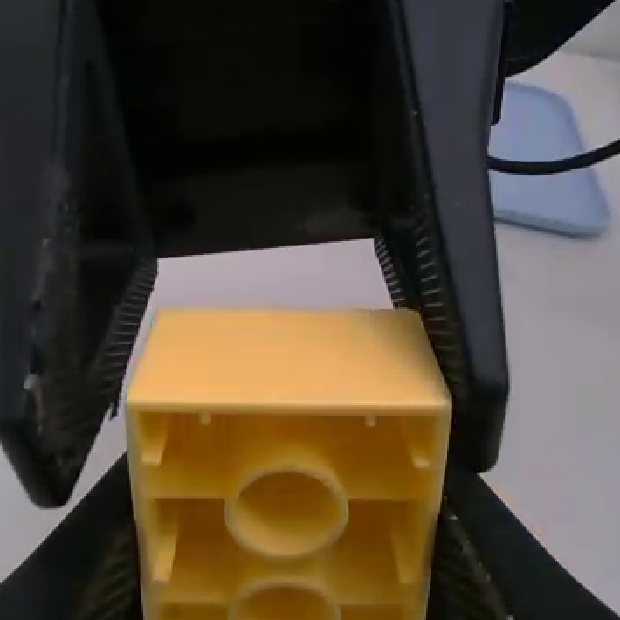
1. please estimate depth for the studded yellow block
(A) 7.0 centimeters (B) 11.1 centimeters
(A)
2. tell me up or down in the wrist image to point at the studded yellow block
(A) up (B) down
(A)
